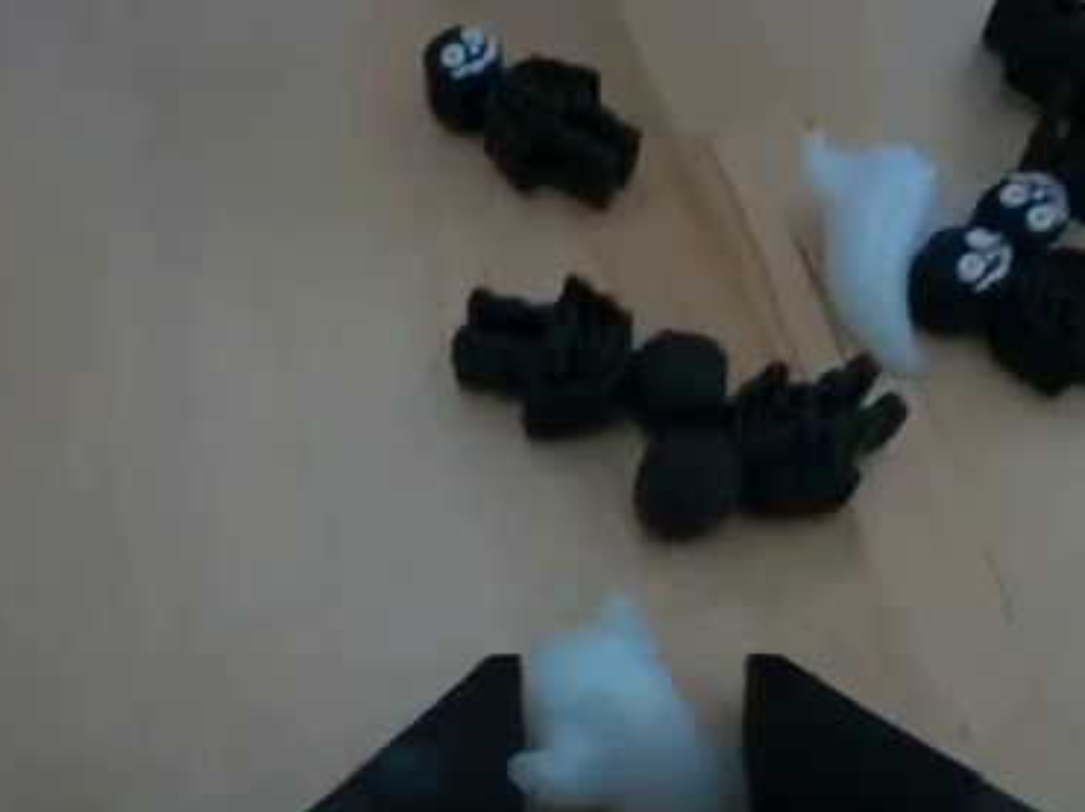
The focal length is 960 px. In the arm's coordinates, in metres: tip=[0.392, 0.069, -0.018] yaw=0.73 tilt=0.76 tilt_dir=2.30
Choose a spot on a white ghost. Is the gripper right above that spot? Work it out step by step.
White ghost: pixel (626, 757)
Going straight down, the gripper lands at: (634, 690)
Gap right in the image: about -0.002 m
Gap up in the image: about -0.010 m
Image right, in the arm's axes = (cos(yaw), sin(yaw)) = (cos(0.73), sin(0.73)) = (0.745, 0.667)
Image up, in the arm's axes = (-sin(yaw), cos(yaw)) = (-0.667, 0.745)
Move = gap right * image right + gap up * image up = -0.002 * (0.745, 0.667) + (-0.010) * (-0.667, 0.745) = (0.005, -0.009) m
Goal = tip + move = (0.392, 0.069) + (0.005, -0.009) = (0.397, 0.060) m
Length of the move = sqrt(0.005^2 + (-0.009)^2) = 0.010 m
Lined up (within 0.02 m)? 0.010 < 0.02, so yes
